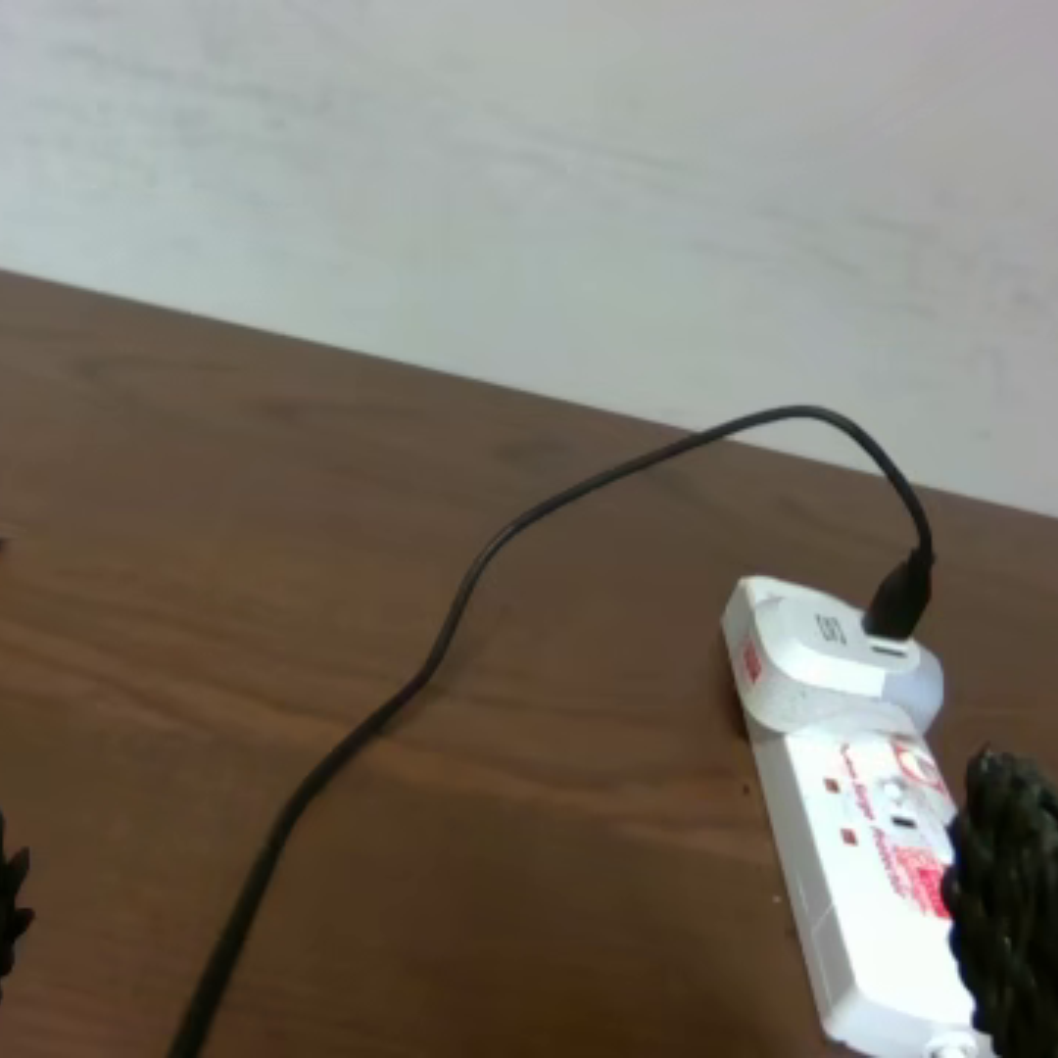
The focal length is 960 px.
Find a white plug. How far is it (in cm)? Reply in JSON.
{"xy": [841, 689], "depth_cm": 33.9}
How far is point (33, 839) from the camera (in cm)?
27.7
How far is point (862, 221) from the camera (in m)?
0.551
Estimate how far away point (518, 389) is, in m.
0.615
